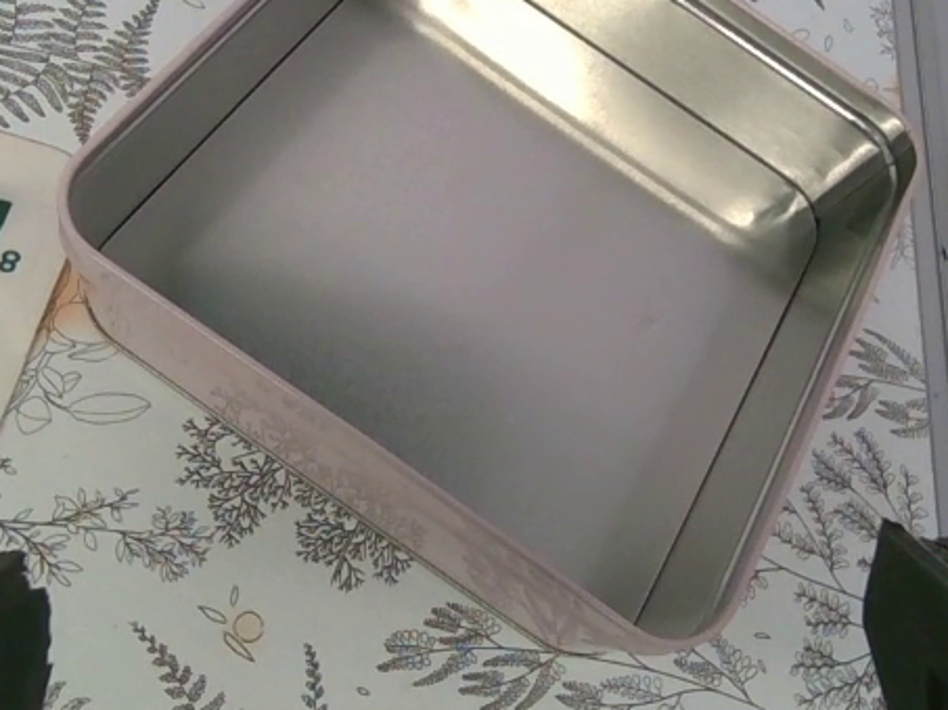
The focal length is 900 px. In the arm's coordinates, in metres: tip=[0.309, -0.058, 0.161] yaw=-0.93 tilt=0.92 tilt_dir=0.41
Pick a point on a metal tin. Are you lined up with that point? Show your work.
Metal tin: at (482, 210)
Spot straight below the gripper: (316, 662)
Offset right in the image ~ 0.042 m
Offset up in the image ~ 0.136 m
Image right, in the arm's axes = (cos(yaw), sin(yaw)) = (cos(-0.93), sin(-0.93)) = (0.598, -0.802)
Image up, in the arm's axes = (-sin(yaw), cos(yaw)) = (0.802, 0.598)
Move = offset right * image right + offset up * image up = 0.042 * (0.598, -0.802) + 0.136 * (0.802, 0.598) = (0.134, 0.048) m
New position = tip + move = (0.309, -0.058) + (0.134, 0.048) = (0.443, -0.010) m
Distance to move = sqrt(0.134**2 + 0.048**2) = 0.142 m
Lined up (within 0.02 m)? 0.142 >= 0.02, so no
